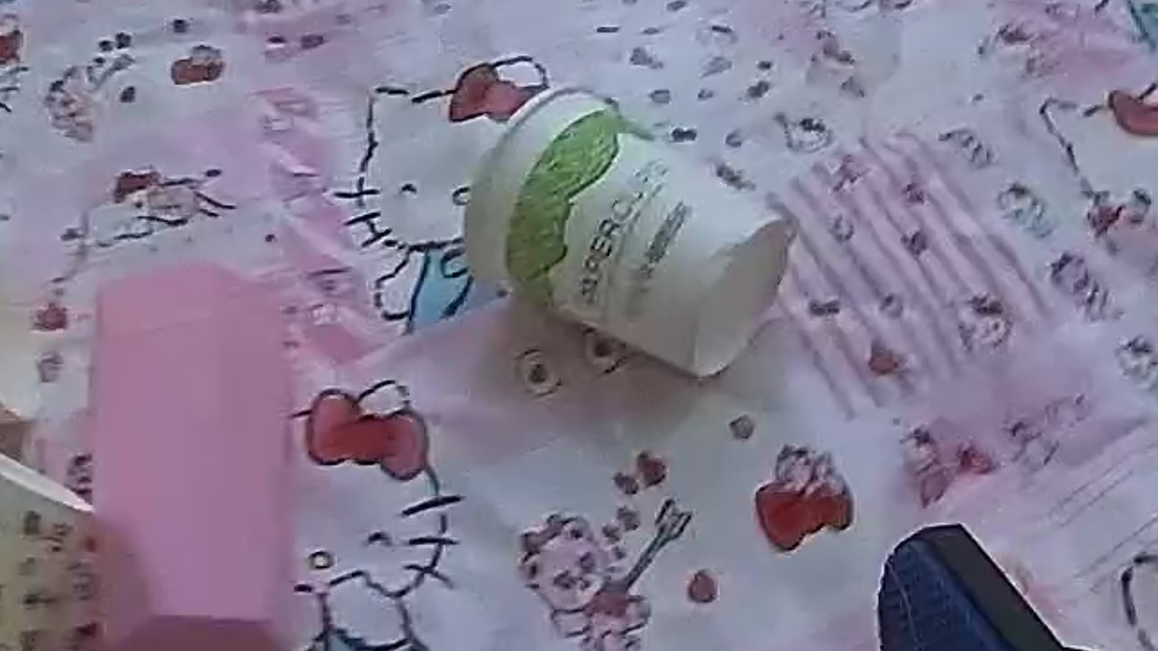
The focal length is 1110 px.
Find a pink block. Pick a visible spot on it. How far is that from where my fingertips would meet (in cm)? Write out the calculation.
Where the fingertips would meet: pixel (432, 527), depth ≈ 12.9 cm
Pink block: pixel (192, 419), depth ≈ 30.4 cm
Ahead = object depth - fingertip depth = 30.4 - 12.9 = 17.5 cm
Right of the fingertips ≈ -6.6 cm
Down from the fingertips ≈ 1.9 cm
Total distance = √(ahead² + right² + down²) = √(17.5² + (-6.6)² + 1.9²) = 18.8 cm
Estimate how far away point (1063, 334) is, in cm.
30.1
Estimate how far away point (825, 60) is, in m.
0.42
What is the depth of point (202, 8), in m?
0.55
